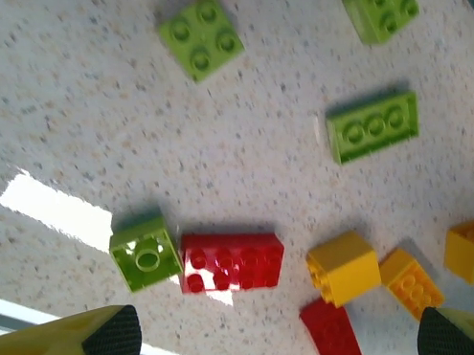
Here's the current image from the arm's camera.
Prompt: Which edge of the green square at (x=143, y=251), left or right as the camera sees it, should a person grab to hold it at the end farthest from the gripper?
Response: Left

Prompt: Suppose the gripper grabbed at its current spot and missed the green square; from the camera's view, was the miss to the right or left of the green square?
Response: Right

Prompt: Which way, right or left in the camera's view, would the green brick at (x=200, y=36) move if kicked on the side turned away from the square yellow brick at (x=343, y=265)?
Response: Right

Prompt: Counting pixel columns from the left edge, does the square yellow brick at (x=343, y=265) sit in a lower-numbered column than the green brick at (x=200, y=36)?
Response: No

